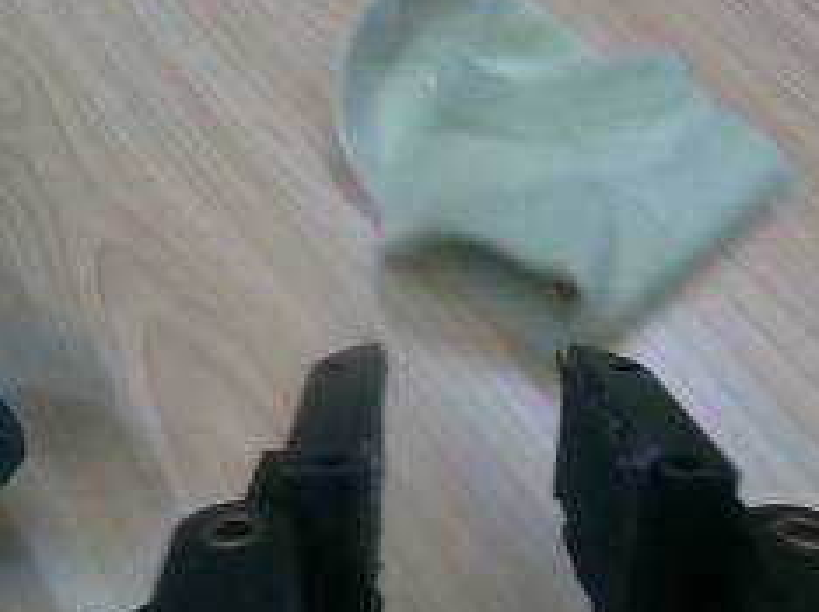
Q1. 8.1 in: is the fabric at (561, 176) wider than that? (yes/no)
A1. no

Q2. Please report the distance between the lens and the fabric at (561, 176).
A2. about 18.6 cm

